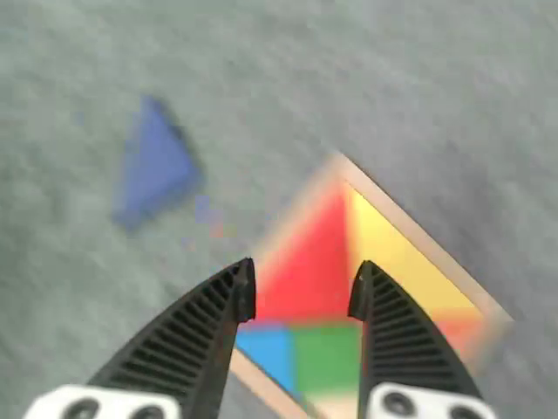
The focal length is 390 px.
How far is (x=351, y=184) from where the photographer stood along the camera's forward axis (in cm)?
21.3

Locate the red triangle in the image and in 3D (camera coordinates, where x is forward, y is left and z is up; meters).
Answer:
(305,250), at (0.206, -0.009, -0.021)

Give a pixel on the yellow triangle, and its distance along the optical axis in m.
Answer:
[398,253], 0.212 m

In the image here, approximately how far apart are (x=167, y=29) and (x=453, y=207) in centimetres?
18.8

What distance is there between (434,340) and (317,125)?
151 millimetres

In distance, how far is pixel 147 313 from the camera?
20.3cm

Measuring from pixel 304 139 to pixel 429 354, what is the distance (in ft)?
0.49

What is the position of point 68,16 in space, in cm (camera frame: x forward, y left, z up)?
(20.8, 11.6, 10.3)

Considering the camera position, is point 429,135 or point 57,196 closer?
point 57,196

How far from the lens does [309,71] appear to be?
22.3 cm

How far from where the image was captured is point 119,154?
206 mm

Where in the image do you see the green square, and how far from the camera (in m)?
[328, 349], 0.204 m

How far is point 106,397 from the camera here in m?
0.07

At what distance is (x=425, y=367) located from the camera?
0.09m

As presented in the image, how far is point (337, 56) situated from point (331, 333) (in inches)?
6.06

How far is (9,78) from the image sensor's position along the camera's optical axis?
0.20 meters

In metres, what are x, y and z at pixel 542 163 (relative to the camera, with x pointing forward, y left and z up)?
(0.237, -0.154, 0.028)

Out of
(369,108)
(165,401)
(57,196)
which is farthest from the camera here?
(369,108)

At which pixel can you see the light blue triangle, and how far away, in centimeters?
(266, 344), 20.1 centimeters

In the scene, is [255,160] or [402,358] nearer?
[402,358]

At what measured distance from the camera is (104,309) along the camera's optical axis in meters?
0.20
